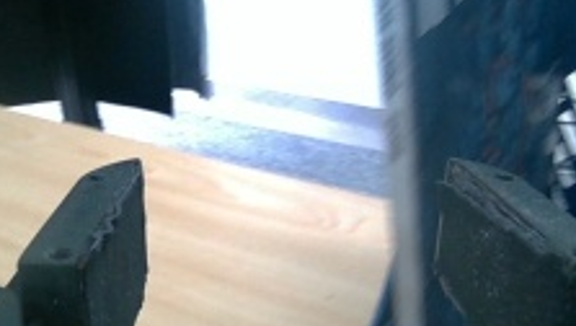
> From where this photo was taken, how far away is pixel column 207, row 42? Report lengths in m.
1.99 metres.
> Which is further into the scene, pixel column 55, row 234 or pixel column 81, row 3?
Pixel column 81, row 3.
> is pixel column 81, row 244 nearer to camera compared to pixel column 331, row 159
Yes.
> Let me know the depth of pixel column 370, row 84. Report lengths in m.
1.92 metres.
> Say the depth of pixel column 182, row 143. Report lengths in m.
1.77 metres.
